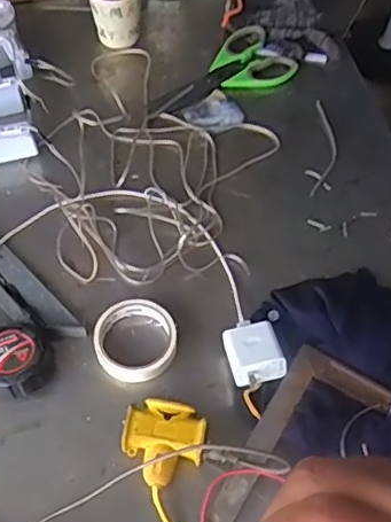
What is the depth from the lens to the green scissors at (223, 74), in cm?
91.8
